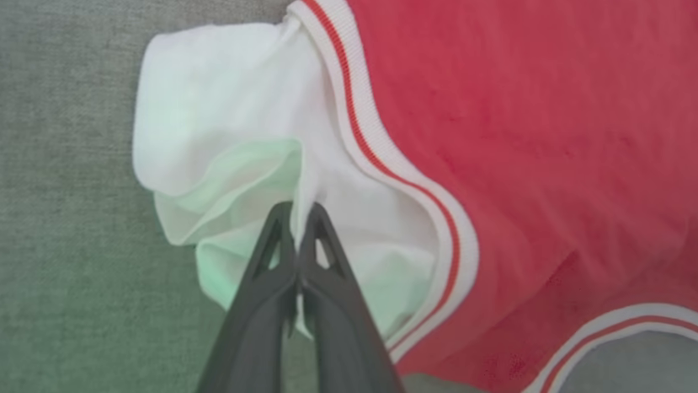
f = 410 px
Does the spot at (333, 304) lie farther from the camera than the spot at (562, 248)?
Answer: no
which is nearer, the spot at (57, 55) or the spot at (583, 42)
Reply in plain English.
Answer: The spot at (57, 55) sits closer.
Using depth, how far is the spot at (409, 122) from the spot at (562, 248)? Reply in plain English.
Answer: approx 0.072 m
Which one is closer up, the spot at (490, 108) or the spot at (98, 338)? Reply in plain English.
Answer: The spot at (98, 338) is in front.
